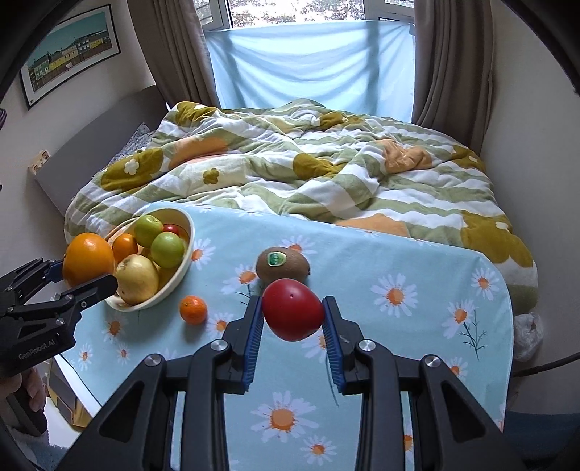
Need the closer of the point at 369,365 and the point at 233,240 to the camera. the point at 369,365
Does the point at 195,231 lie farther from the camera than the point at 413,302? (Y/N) Y
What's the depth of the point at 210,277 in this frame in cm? 29.9cm
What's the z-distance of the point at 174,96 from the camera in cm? 116.0cm
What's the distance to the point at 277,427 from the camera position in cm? 17.5cm
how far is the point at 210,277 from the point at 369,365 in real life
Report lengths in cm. 27.1cm
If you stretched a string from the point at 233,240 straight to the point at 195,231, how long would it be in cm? 8.1cm
